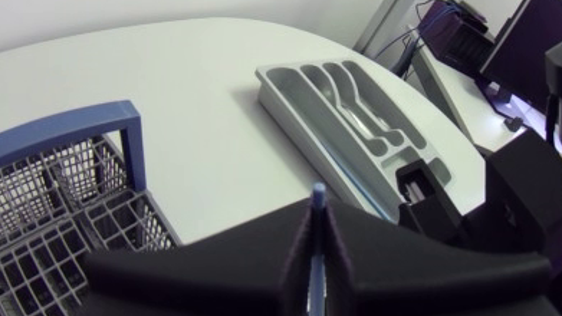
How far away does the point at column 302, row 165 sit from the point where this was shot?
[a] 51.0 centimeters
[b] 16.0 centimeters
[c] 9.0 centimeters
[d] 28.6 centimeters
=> [a]
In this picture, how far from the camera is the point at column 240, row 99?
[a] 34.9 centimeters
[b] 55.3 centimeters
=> [b]
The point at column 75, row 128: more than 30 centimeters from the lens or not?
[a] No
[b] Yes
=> [a]
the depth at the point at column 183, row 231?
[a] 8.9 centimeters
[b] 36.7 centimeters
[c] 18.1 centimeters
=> [b]
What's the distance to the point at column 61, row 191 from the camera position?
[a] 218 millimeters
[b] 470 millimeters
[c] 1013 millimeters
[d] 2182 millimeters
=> [a]
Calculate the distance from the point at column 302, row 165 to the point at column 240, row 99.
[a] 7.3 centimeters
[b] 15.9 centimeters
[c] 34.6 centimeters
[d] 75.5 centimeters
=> [b]
